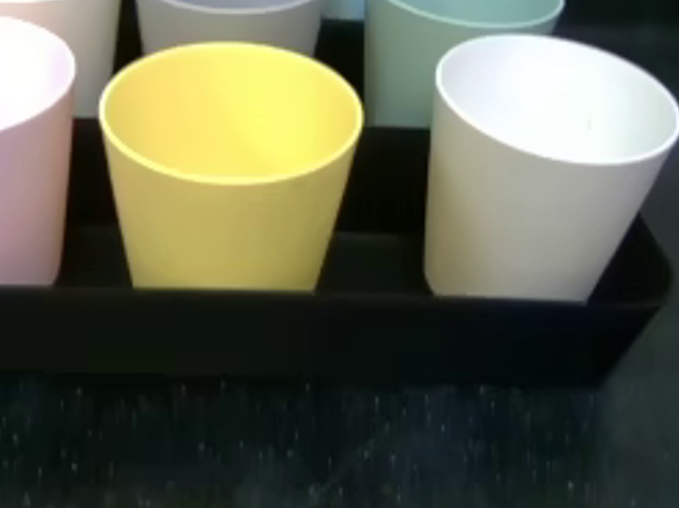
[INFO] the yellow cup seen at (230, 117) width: 66 millimeters.
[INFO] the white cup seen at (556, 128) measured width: 63 millimeters.
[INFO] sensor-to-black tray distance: 265 millimeters.
